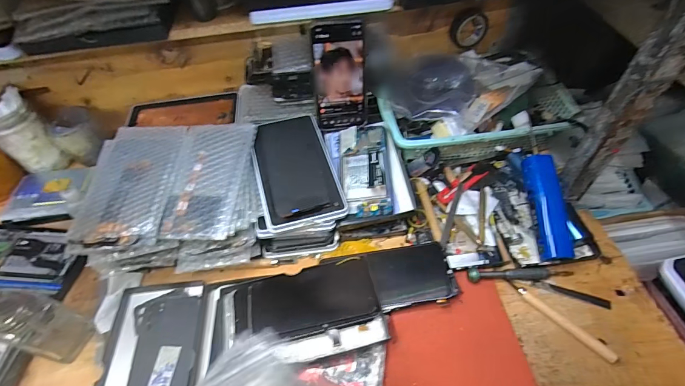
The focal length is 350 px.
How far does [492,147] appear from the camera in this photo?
0.512 meters

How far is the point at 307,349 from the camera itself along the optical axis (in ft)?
1.196

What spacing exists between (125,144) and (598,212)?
0.736 m

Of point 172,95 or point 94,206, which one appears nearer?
point 94,206

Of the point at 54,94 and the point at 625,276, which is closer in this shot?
the point at 625,276

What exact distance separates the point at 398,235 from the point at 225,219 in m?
0.228

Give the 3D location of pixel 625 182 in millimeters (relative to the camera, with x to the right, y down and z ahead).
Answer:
(514, -19, 631)

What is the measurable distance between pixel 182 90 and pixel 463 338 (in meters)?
0.551

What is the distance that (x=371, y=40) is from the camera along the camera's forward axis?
20.02 inches

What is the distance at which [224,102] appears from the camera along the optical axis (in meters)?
0.579

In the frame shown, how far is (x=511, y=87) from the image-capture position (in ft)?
1.682

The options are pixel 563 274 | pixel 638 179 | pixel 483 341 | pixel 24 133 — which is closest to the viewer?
pixel 483 341

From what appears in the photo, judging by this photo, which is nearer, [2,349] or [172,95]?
[2,349]

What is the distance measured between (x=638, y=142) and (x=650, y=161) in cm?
5.3

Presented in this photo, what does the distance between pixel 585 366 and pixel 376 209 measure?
0.279m

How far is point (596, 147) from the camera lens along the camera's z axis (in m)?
0.404

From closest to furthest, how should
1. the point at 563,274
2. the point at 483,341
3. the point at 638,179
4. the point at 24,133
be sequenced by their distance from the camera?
the point at 483,341 < the point at 563,274 < the point at 24,133 < the point at 638,179

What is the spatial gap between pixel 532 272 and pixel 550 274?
2.8 centimetres

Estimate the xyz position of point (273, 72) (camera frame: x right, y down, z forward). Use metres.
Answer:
(-0.096, -0.166, 0.481)

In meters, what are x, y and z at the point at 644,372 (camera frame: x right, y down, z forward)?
(0.311, 0.184, 0.358)

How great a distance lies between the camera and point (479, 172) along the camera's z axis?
1.659ft

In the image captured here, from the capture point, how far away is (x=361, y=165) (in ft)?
1.572

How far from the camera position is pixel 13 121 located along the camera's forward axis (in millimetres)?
502
